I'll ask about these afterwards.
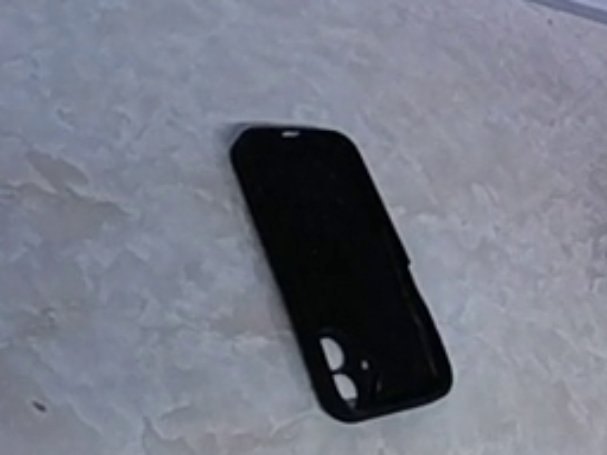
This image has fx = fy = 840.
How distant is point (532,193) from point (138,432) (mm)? 325 mm.
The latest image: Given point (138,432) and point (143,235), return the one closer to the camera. Point (138,432).
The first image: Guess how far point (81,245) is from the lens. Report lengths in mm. 337 mm.
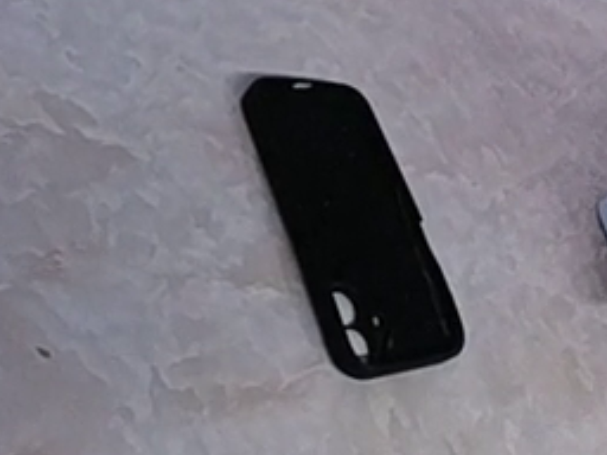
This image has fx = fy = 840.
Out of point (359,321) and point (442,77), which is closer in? Point (359,321).
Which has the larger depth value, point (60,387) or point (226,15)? Point (226,15).
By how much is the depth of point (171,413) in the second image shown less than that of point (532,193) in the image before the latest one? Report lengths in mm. 236 mm.
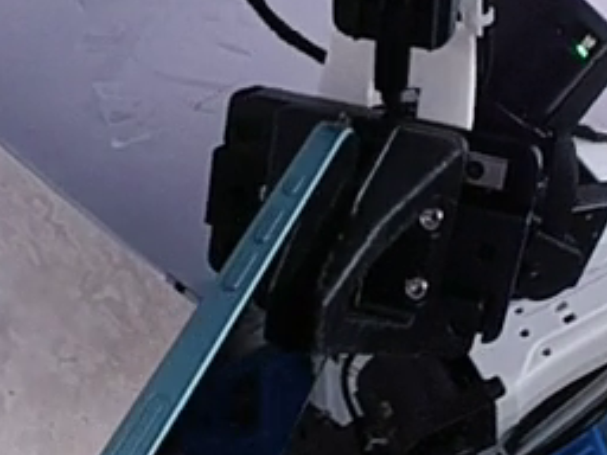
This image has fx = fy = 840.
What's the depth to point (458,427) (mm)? 485 mm.
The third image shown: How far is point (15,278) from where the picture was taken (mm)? 491 mm.
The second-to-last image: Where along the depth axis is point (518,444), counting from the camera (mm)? 388 mm.
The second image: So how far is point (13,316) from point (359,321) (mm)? 153 mm.
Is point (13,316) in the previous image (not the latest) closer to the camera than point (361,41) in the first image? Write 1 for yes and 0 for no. 1
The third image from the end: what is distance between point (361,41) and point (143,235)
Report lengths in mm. 228 mm.
